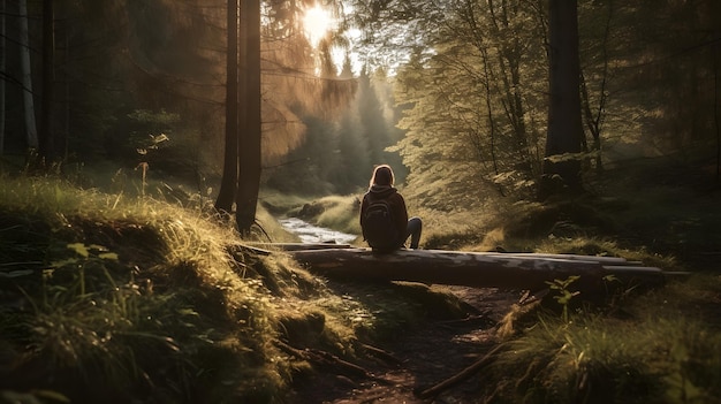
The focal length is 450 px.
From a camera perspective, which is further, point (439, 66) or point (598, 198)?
point (439, 66)

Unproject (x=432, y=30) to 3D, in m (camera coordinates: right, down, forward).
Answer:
(2.17, -5.18, 13.58)

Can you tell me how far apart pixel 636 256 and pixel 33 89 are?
22.4 metres

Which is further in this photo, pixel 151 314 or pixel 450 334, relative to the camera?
pixel 450 334

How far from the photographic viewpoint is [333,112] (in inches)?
480

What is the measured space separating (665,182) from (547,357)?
13652 millimetres

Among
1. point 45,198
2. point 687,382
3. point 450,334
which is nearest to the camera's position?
point 687,382

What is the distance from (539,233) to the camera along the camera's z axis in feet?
31.6

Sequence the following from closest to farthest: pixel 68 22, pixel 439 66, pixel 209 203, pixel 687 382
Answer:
pixel 687 382 < pixel 209 203 < pixel 439 66 < pixel 68 22

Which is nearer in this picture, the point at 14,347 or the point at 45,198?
the point at 14,347

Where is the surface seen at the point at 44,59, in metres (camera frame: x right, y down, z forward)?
(-6.63, -3.00, 9.43)

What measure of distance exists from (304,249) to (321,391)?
3.87 m

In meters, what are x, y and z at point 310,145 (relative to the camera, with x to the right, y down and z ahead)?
(-6.19, -6.98, 55.56)

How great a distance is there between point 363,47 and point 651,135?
17.7 metres

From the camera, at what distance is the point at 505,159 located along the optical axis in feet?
44.6

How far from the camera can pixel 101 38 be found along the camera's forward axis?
16.9 meters

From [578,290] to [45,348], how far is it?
17.3ft

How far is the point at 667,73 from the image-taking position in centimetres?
1565

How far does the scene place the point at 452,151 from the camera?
14344 millimetres

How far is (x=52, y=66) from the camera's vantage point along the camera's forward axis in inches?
373

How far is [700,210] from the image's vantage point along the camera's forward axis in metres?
10.2

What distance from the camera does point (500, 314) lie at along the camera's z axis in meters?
6.58

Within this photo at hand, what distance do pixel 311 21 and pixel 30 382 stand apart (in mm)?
10399
